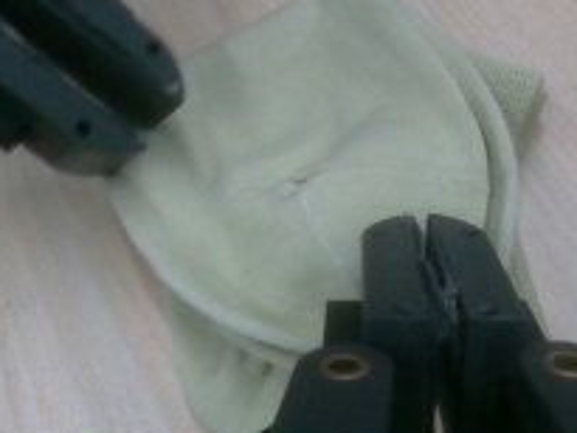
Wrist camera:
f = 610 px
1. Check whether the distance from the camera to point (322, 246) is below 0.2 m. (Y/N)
Y
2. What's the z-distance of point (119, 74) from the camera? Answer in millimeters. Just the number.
129
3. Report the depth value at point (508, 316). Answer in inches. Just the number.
2.7
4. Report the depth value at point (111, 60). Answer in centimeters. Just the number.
12.8
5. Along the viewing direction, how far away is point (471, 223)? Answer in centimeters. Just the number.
9.8
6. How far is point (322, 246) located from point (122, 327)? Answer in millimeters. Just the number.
62
